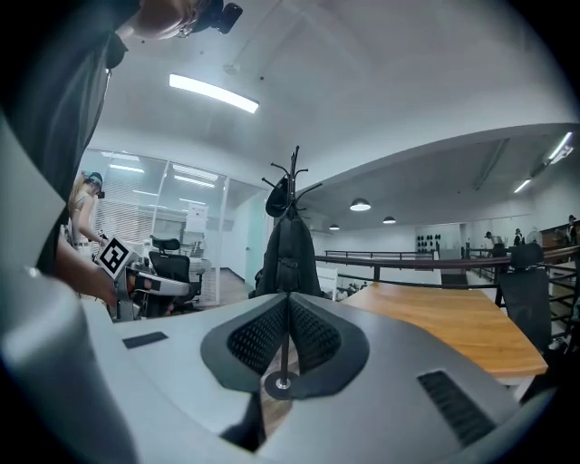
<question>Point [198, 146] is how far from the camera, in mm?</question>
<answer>Maybe 2069 mm.</answer>
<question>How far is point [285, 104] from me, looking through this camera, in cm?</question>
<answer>Its depth is about 195.5 cm.</answer>
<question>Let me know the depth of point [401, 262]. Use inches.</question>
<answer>Approximately 48.5 in.</answer>
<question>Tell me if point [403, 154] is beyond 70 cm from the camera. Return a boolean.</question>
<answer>true</answer>
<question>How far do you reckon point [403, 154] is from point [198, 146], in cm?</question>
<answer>Looks like 320.1 cm.</answer>
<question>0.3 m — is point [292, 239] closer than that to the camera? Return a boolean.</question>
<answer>false</answer>
